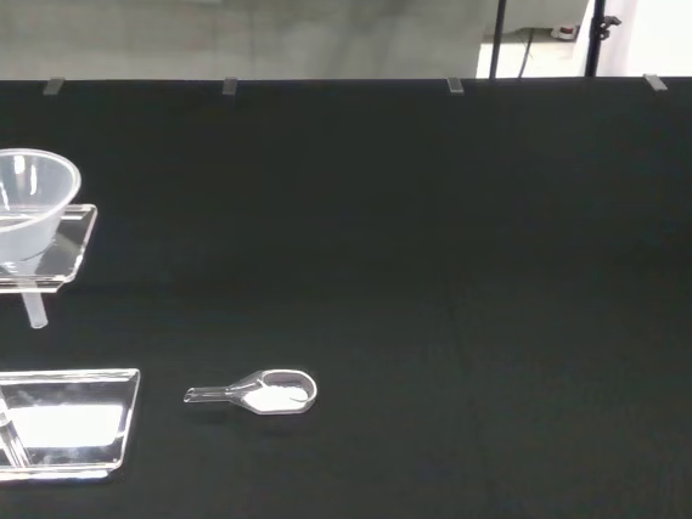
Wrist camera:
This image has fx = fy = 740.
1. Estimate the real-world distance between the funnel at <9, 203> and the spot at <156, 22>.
0.790 m
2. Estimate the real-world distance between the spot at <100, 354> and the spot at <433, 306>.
0.301 m
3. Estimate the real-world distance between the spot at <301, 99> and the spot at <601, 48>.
0.684 m
